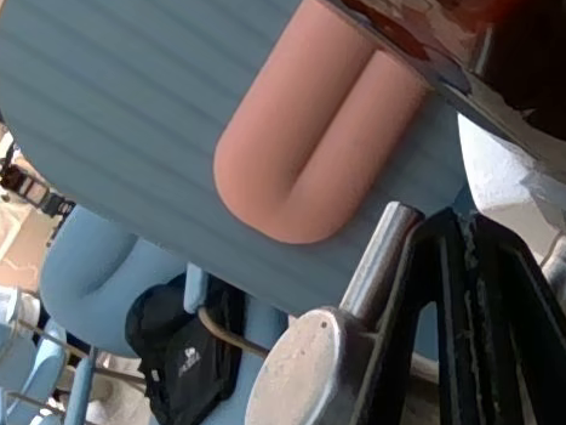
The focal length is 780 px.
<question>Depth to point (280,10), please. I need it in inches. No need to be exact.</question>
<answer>approximately 46 in</answer>
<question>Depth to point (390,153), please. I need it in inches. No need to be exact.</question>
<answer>approximately 46 in</answer>
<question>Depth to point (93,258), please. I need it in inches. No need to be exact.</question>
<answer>approximately 73 in</answer>
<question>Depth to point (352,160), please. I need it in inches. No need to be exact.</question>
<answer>approximately 45 in</answer>
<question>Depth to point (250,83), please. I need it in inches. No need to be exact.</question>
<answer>approximately 46 in</answer>
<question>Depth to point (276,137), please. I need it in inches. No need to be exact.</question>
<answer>approximately 44 in</answer>
